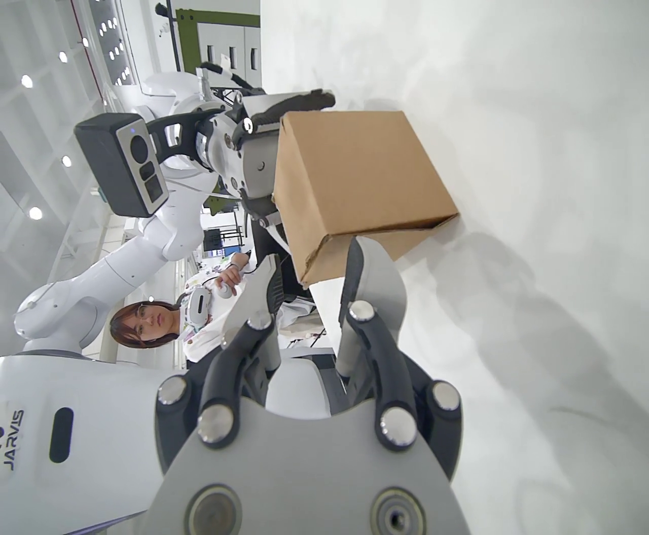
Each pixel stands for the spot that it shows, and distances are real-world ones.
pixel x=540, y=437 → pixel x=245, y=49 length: 174.2 centimeters
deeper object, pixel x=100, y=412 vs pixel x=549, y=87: Pixel x=100, y=412
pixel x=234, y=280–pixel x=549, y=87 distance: 98.2 centimeters
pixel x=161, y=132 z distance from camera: 20.2 centimeters
